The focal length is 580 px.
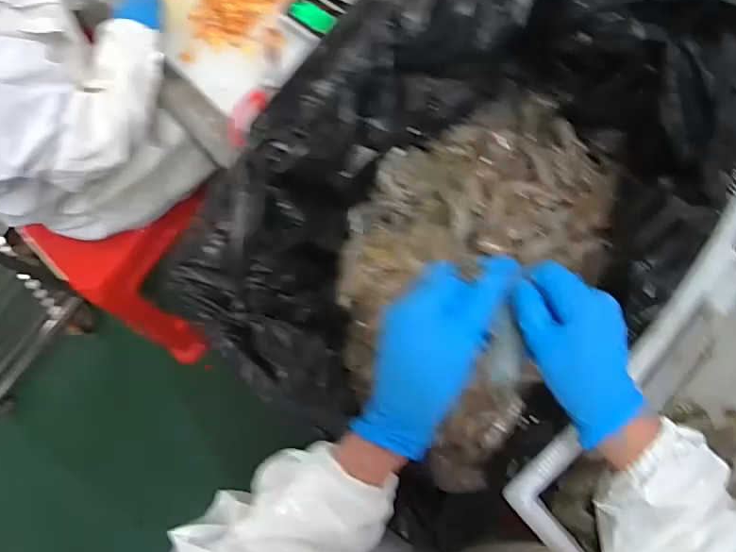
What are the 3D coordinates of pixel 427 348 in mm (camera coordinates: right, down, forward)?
(41, 48, 387)

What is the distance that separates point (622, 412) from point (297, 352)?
301 millimetres

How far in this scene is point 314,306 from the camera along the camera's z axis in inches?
22.78

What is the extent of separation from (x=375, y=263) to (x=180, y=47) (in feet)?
1.798

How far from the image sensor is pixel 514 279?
400 mm

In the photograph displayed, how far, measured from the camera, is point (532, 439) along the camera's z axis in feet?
1.606

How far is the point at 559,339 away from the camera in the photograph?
38.1 cm

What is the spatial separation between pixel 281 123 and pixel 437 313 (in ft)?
0.989

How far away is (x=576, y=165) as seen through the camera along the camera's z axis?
65.6 cm

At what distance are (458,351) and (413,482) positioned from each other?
0.173 m

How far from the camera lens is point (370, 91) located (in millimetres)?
614

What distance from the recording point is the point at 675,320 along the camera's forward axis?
0.474 meters

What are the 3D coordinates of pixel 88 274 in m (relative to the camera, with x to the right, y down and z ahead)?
(-0.548, 0.009, 1.059)

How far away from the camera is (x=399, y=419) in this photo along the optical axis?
1.247 feet

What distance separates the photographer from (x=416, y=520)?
1.564ft

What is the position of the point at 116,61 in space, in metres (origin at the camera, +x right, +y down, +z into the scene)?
(-0.364, -0.314, 0.752)
